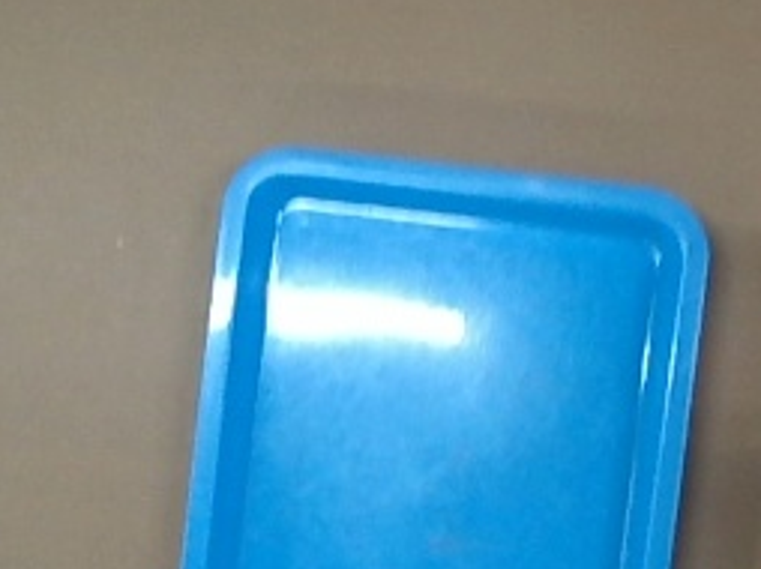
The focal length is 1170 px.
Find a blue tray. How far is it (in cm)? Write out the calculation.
Location: (453, 351)
Endpoints: (199, 443), (675, 502)
Size in pixels = sqrt((675 - 199)**2 + (502 - 443)**2) = 480 px
Actual size ~ 26.0 cm
Distance = focal length * actual size / size in pixels = 1170 * 26.0 / 480 = 63.4 cm
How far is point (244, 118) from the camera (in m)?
0.652
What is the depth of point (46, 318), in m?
0.660
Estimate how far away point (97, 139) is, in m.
0.656
